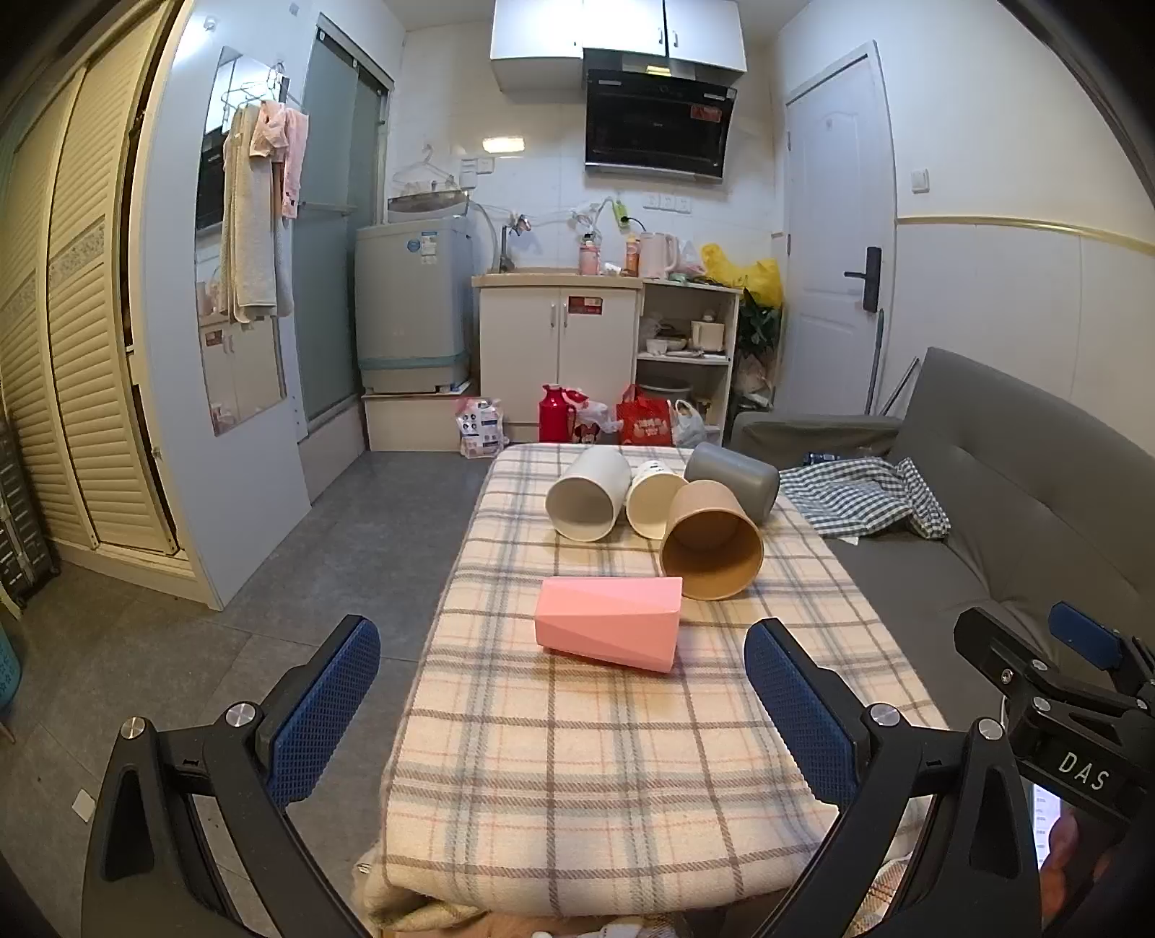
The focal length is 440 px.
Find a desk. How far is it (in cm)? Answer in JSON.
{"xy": [577, 794], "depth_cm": 20.8}
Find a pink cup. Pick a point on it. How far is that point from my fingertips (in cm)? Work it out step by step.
Where the fingertips would meet: at (560, 610), depth ≈ 13.1 cm
Pink cup: at (608, 623), depth ≈ 27.8 cm
Forward = object depth - fingertip depth = 27.8 - 13.1 = 14.7 cm
Right of the fingertips ≈ 3.0 cm
Down from the fingertips ≈ 4.9 cm
Straight-line distance = √(forward² + right² + down²) = √(14.7² + 3.0² + 4.9²) = 15.8 cm
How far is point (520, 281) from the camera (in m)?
1.77
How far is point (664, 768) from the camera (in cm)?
22.2
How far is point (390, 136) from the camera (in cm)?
172.0
